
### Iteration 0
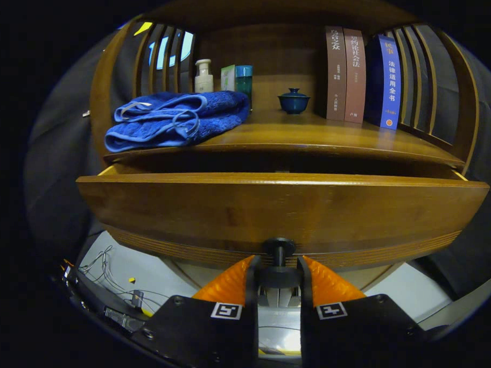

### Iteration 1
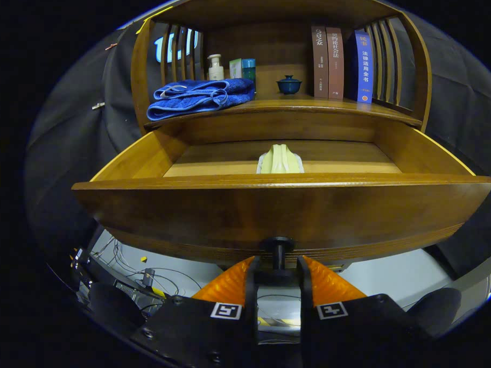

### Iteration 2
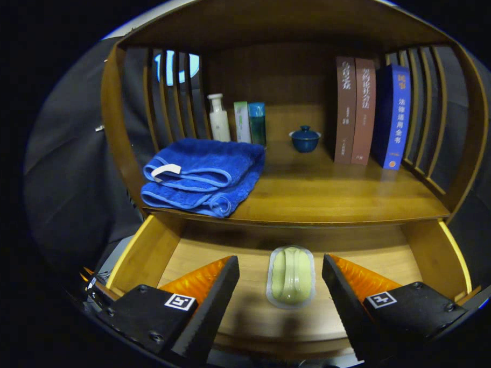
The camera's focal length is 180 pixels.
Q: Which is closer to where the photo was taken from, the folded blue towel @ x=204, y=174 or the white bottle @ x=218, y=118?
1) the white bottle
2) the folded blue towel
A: 2
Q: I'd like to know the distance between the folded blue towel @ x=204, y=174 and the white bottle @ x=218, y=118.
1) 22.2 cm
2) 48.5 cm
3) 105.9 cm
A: 1
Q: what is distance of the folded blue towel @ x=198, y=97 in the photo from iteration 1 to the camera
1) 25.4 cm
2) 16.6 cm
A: 1
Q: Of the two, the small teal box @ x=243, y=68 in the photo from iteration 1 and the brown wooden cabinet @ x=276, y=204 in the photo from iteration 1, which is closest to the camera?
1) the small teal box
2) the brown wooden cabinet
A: 2
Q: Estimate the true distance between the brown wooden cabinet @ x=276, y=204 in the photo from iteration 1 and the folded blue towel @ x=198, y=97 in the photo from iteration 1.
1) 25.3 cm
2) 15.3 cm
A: 1
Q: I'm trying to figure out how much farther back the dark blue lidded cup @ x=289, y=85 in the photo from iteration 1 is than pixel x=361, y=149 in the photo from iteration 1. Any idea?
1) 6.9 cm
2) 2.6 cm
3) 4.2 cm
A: 1
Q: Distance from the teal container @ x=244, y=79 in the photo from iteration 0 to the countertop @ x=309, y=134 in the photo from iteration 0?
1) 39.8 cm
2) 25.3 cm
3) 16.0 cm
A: 2
